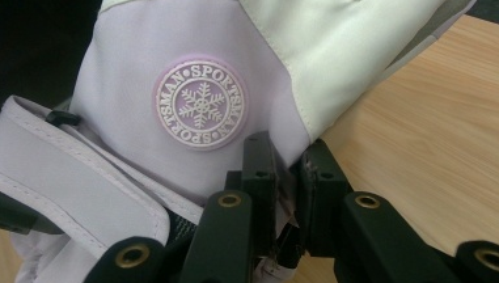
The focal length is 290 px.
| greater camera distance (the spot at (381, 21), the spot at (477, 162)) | spot at (477, 162) |
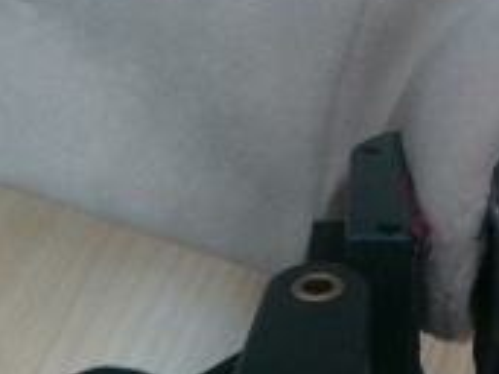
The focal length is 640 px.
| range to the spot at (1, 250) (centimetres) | 22.8 |
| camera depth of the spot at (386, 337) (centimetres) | 7.9 |
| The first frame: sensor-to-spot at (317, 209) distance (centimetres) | 7.7 |
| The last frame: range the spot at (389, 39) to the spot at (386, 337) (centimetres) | 7.0 |
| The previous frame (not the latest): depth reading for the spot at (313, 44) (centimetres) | 8.9 |
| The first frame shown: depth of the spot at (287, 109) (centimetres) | 9.3 |
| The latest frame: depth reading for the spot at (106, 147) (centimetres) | 13.5 |
